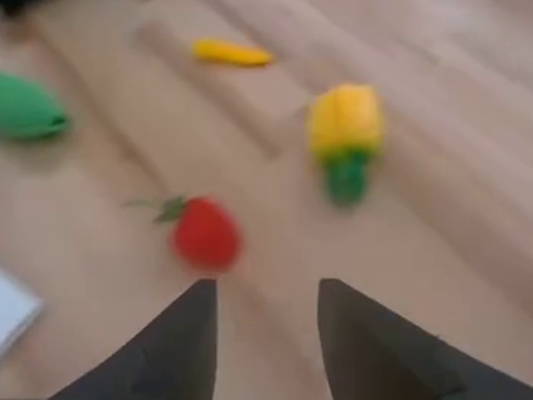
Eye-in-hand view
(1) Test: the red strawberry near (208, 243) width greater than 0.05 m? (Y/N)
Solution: N
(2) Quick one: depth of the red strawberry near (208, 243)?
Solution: 28.5 cm
